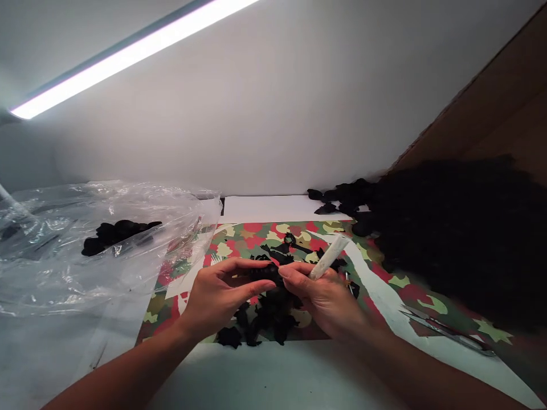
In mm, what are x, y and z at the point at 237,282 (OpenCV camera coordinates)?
(-53, 150, 257)

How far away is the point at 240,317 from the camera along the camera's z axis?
0.291m

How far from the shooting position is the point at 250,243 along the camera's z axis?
41.2cm

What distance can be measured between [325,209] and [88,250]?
0.585 meters

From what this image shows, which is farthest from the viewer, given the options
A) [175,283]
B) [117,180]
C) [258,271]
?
[117,180]

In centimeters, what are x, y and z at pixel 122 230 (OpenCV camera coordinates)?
(-33.3, 7.6, 33.5)

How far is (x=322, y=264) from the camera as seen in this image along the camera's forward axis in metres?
0.247

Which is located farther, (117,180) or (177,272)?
(117,180)

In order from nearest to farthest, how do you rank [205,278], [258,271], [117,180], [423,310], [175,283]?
[205,278], [258,271], [175,283], [423,310], [117,180]

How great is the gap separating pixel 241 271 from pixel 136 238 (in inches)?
9.74

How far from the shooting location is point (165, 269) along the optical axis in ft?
1.066

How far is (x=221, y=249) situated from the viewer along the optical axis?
0.386m

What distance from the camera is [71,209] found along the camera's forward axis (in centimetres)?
30.9

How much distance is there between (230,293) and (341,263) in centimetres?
26.9

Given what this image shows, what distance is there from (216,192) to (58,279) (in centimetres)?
32.9

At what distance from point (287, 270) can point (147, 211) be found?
32.4 cm

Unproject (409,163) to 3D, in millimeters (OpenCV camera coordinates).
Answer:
(337, -143, 537)

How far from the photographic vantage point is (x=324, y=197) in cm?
57.5

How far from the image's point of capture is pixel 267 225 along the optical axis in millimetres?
465

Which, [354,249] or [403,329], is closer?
[403,329]

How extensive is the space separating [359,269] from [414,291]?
8.8 cm

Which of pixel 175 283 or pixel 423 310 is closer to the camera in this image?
pixel 175 283

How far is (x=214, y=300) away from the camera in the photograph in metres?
0.201
